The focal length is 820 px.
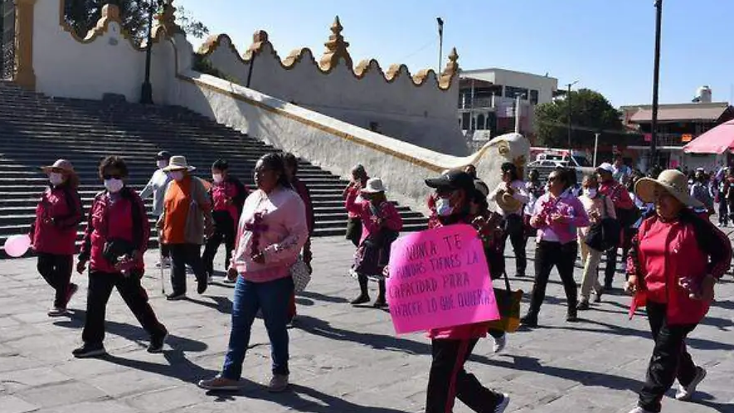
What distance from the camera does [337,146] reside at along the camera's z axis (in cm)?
1912

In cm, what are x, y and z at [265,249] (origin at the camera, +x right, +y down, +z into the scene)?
(-63, 27, 510)

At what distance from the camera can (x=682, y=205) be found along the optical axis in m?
4.94

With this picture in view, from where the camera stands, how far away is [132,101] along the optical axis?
24354 mm

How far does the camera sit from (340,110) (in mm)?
29156

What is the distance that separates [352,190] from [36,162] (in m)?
8.91

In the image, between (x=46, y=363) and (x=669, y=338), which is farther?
(x=46, y=363)

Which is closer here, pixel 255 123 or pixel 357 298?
pixel 357 298

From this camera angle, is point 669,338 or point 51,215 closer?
point 669,338

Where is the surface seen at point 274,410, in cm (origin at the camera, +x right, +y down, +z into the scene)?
(-57, 125, 499)

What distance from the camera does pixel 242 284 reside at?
5286 mm

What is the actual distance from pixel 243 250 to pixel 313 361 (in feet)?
4.60

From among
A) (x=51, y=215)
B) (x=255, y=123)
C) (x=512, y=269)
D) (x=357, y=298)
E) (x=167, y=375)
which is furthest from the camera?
(x=255, y=123)

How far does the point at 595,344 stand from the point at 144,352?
3791 mm

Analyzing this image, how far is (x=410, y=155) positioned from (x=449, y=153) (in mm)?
15507

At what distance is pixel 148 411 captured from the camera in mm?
4869

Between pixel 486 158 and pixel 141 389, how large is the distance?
460 inches

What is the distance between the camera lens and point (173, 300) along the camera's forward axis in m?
8.45

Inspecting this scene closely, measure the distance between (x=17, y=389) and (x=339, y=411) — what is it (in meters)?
2.08

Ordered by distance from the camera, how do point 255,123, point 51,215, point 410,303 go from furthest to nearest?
point 255,123
point 51,215
point 410,303

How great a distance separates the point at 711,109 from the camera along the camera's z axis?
54447mm

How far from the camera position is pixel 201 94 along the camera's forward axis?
22995 mm

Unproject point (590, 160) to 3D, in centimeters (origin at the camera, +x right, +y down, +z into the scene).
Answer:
(1160, -238, 4329)
